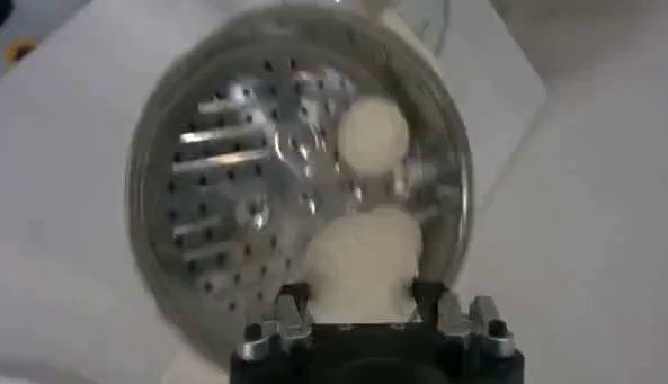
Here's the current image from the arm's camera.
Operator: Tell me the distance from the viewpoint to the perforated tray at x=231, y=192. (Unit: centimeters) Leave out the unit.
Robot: 32.9
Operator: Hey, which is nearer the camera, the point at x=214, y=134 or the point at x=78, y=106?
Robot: point at x=214, y=134
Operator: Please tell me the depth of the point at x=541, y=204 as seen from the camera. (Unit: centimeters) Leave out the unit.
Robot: 57.1
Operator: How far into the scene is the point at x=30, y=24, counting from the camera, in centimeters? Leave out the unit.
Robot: 79.9
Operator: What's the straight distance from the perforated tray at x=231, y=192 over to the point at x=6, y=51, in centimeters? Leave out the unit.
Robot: 78.1
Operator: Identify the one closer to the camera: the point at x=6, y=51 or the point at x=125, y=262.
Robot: point at x=125, y=262
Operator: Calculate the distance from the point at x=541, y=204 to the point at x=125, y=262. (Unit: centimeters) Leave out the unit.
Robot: 59.0
